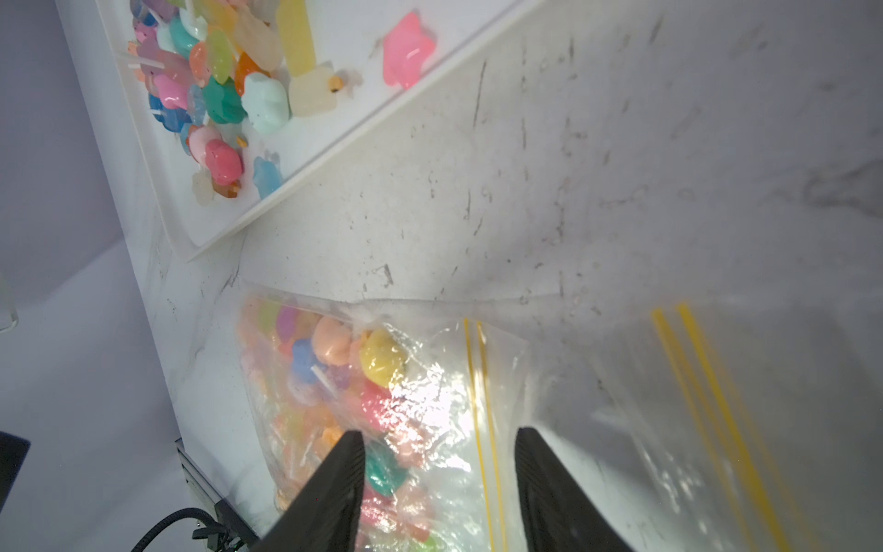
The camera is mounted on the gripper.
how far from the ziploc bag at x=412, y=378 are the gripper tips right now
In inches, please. 1.6
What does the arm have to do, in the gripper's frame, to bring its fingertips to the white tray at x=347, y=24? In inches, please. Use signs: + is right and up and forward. [-1.3, 4.4, 3.0]
